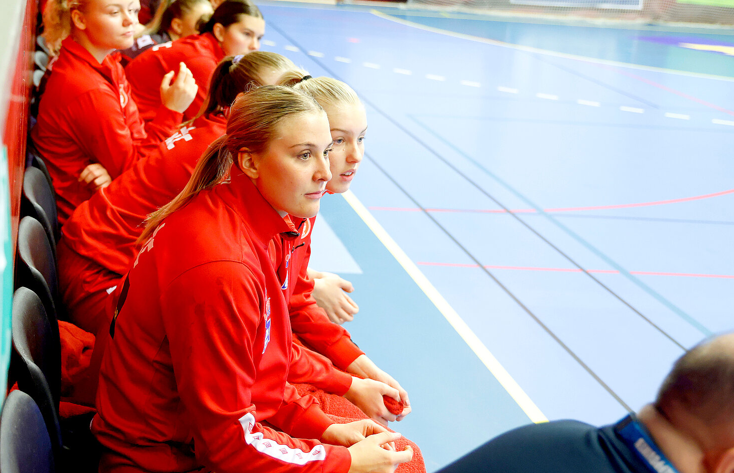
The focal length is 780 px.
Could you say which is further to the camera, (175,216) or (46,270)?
(46,270)

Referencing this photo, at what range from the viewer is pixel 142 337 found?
163 cm

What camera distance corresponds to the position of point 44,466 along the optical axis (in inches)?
53.4

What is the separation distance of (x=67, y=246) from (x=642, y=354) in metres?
2.17

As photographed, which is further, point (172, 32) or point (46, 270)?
point (172, 32)

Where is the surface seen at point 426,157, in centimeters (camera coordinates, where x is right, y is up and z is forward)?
(43, 56, 556)

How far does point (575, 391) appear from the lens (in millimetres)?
2800

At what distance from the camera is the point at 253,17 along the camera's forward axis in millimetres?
3800

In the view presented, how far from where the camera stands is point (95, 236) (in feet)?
8.19

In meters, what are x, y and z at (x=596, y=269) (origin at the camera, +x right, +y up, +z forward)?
(1.15, -0.17, 3.89)

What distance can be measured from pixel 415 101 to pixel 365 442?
226 inches

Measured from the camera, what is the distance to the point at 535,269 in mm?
3834

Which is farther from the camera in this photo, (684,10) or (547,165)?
(684,10)

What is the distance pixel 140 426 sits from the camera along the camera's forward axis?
1.64 metres

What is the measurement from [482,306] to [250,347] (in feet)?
6.50

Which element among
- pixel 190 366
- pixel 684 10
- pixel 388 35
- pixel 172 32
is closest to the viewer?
pixel 190 366

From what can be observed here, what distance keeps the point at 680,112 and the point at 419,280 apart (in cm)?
490

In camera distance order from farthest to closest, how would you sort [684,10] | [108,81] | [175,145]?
1. [684,10]
2. [108,81]
3. [175,145]

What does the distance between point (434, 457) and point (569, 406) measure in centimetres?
58

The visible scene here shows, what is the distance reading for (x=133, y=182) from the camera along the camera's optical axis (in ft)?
8.38

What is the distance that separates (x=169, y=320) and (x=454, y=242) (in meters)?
2.70

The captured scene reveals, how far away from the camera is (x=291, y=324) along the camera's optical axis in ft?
7.79

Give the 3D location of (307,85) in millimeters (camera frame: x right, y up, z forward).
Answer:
(-168, 424, 2215)
